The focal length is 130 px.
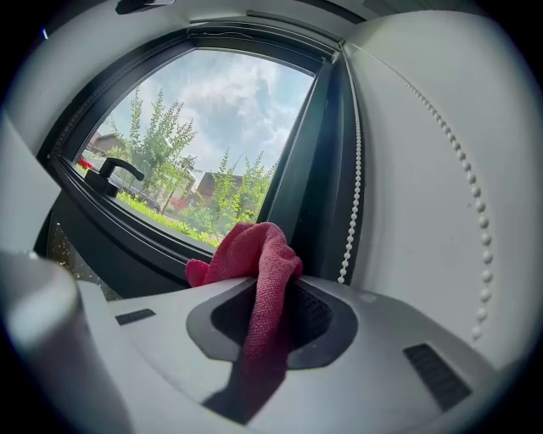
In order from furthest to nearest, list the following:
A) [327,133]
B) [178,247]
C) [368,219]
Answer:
[327,133] → [178,247] → [368,219]

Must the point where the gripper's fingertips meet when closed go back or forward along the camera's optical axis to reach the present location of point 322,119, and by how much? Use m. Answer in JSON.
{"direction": "forward", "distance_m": 0.072}

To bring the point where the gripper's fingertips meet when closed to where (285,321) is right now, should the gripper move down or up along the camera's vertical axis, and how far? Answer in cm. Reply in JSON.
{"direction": "down", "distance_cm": 3.6}

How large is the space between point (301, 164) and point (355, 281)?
0.453 ft

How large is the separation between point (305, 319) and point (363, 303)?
0.152ft

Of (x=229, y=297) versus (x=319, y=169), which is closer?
(x=229, y=297)

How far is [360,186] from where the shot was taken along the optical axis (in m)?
0.107

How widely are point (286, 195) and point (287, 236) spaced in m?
0.045

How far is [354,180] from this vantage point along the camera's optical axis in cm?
11.3

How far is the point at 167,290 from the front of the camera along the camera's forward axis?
0.109m

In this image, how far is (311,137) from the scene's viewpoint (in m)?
0.165

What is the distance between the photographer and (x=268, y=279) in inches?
3.30

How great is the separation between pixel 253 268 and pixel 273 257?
2.2 cm

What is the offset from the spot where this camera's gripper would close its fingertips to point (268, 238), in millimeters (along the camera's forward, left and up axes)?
(2, -2, 31)

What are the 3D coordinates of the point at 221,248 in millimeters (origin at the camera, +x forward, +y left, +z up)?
(107, 48, -32)

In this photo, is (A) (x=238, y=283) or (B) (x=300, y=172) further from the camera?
(B) (x=300, y=172)

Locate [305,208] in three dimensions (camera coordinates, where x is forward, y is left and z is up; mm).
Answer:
(137, -34, 4)

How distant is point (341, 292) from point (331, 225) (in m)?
0.059

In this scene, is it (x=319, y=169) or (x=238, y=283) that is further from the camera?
(x=319, y=169)

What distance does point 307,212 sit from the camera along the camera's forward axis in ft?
0.442

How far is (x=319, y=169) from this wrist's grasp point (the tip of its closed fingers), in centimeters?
12.8

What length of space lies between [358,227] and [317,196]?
0.054 metres

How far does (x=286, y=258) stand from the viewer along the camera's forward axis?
99mm

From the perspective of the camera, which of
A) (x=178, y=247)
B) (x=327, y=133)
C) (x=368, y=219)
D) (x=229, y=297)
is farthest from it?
(x=327, y=133)

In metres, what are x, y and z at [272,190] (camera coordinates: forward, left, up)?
(0.170, 0.002, 0.031)

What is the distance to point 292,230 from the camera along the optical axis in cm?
13.3

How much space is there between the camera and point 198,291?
0.065m
